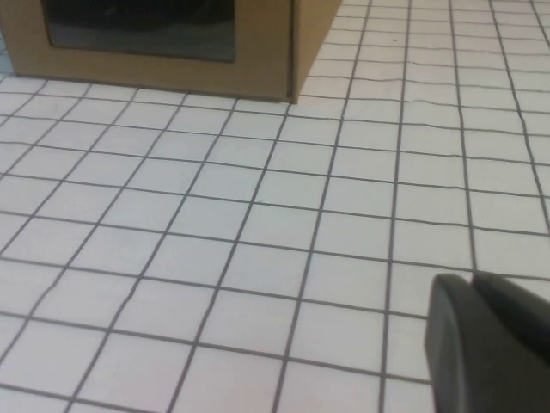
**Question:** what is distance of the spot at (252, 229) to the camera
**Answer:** It's 34.6cm away.

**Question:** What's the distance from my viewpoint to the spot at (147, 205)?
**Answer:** 37.0cm from the camera.

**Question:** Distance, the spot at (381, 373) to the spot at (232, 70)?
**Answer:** Just about 30.9cm.

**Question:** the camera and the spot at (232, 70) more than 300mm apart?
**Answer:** yes

